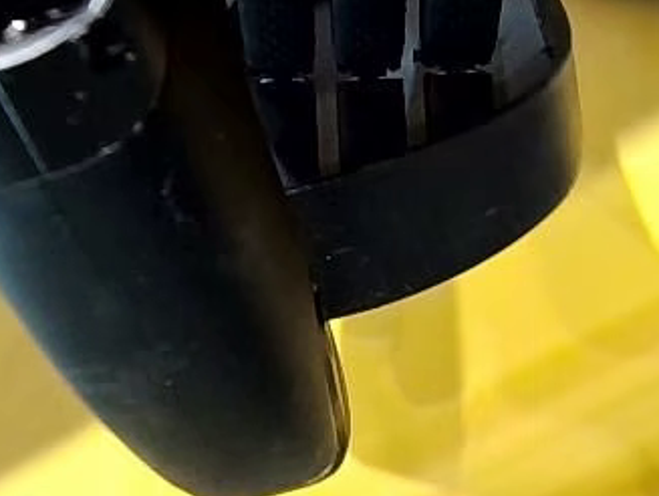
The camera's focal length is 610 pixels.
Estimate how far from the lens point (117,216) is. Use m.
roughly 0.06 metres

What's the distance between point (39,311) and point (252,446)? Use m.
roughly 0.03 metres

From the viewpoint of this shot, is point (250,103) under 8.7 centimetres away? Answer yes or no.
yes

